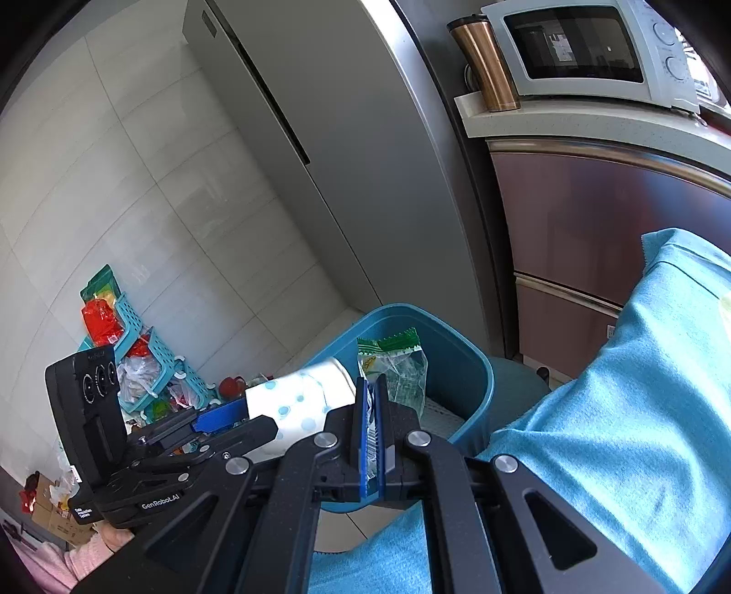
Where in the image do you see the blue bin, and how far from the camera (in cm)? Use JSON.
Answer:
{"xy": [475, 366], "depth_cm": 24.4}

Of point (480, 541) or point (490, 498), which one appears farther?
point (490, 498)

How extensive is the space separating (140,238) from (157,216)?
0.402 ft

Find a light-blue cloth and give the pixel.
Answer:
[617, 411]

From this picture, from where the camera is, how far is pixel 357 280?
119.7cm

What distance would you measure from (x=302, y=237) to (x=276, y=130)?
63.4 centimetres

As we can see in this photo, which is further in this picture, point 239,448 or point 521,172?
point 521,172

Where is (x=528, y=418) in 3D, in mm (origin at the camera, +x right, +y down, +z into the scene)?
(97, 62, 142)

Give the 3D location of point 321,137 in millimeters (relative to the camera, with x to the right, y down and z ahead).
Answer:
(-120, -472, 625)

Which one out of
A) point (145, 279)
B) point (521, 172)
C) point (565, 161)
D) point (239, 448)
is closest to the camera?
point (239, 448)

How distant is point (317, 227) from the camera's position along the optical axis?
1.110 meters

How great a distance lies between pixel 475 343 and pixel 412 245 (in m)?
0.355

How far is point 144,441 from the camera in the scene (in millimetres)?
151

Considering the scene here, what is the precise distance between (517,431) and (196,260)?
51.92 inches

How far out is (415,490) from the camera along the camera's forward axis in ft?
0.216

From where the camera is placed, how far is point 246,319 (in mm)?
1315

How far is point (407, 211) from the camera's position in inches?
24.45

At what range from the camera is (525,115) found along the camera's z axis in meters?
0.319

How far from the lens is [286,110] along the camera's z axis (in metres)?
0.622
